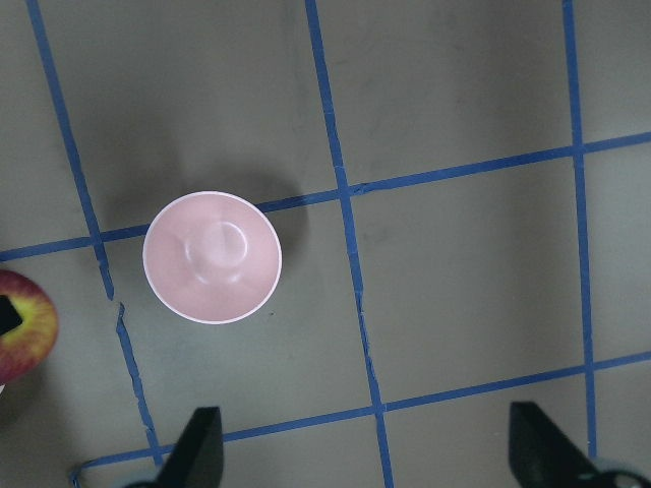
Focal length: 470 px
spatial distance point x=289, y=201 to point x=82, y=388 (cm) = 28.8
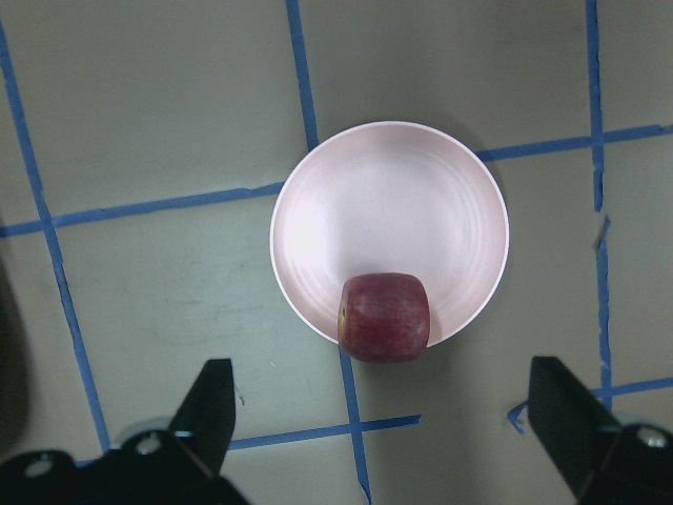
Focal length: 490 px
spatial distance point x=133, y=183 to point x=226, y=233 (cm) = 8.8
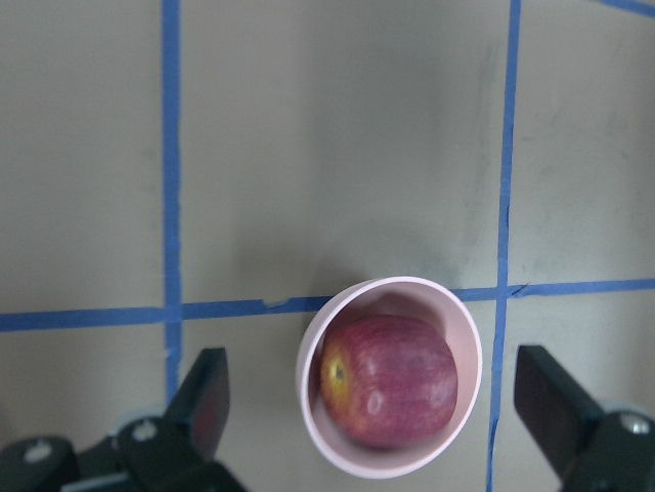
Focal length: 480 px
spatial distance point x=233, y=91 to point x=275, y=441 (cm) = 22.0
